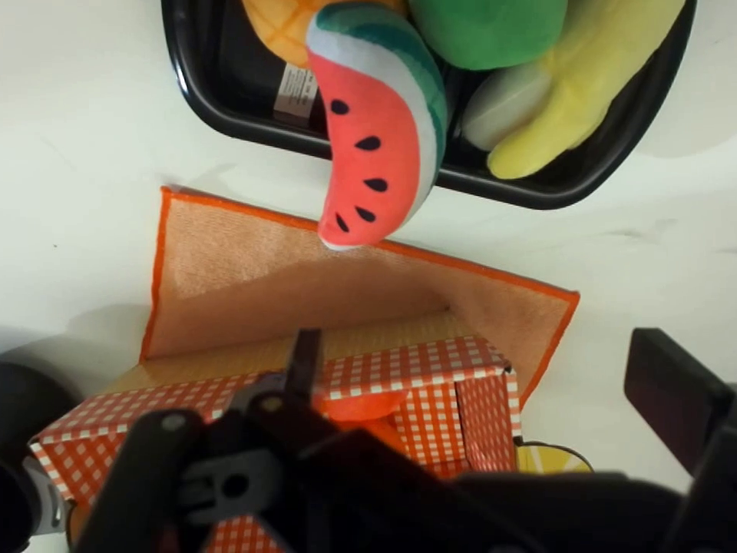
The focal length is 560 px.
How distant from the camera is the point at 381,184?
222mm

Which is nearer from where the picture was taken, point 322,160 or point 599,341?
point 322,160

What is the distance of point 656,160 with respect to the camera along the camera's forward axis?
1.095ft

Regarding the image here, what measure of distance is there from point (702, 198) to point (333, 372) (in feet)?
0.807

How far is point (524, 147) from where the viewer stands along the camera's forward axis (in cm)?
27.7

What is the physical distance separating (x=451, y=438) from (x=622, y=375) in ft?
0.432

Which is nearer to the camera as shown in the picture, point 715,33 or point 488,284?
point 715,33

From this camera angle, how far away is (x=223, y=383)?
32.7cm

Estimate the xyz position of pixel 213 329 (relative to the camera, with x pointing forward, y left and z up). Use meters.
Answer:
(0.388, 0.107, -0.036)

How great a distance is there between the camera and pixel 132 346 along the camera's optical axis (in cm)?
39.7

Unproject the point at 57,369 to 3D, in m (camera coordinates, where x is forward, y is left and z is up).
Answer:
(0.407, 0.225, -0.067)

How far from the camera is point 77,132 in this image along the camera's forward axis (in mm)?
326

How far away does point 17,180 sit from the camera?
33.9 cm

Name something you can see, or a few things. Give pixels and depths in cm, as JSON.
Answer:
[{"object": "black tray", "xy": [520, 196], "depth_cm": 31.9}]

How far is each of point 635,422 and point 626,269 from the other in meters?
0.136

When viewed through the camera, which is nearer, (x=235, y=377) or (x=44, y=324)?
(x=235, y=377)

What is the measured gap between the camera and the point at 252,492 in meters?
0.116

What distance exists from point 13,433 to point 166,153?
20.0cm
